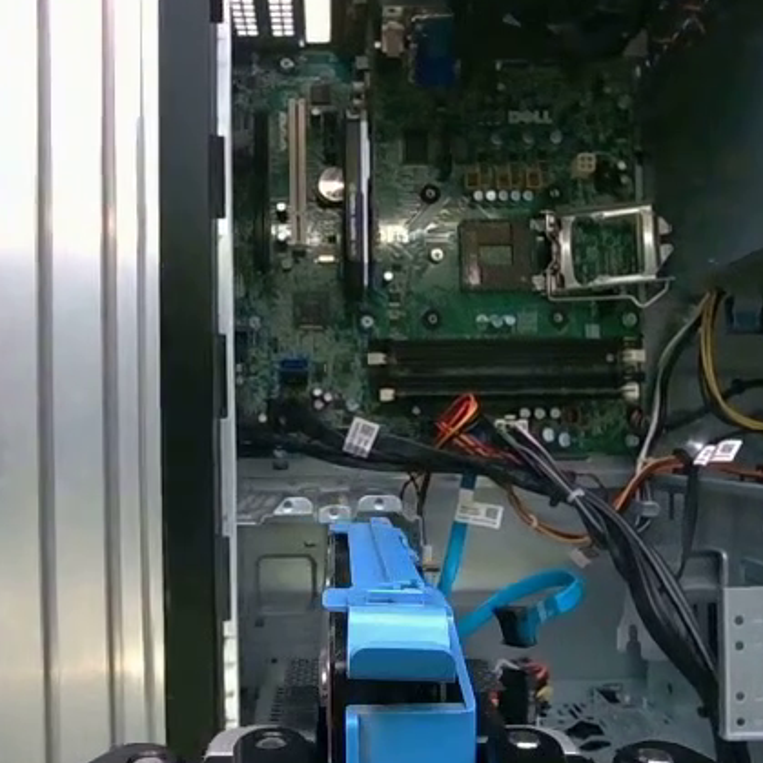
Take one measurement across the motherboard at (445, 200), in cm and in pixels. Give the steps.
Physical span ~ 21.9 cm
Edges: (445, 17), (445, 406)
Apparent span = 406 - 17 = 389 px
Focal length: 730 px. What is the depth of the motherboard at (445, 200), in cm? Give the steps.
Depth = focal length * physical span / apparent span = 730 * 21.9 / 389 = 41.1 cm
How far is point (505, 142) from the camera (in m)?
0.436
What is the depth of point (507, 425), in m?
0.408
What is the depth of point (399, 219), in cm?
43.4
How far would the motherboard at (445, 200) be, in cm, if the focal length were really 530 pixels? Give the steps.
Depth = focal length * physical span / apparent span = 530 * 21.9 / 389 = 29.8 cm
